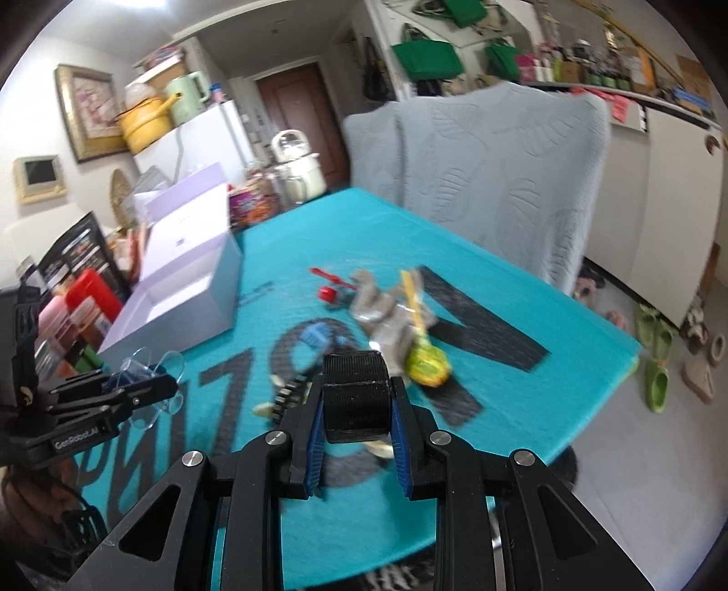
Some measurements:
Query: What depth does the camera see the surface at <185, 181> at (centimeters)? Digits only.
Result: 52.6
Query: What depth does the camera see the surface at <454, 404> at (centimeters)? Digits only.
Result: 16.5
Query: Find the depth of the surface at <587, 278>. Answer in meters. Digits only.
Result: 1.082
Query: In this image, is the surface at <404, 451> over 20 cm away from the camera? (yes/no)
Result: No.
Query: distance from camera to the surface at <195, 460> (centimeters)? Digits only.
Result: 6.2
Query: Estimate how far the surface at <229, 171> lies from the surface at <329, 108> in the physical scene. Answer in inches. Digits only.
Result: 124.2
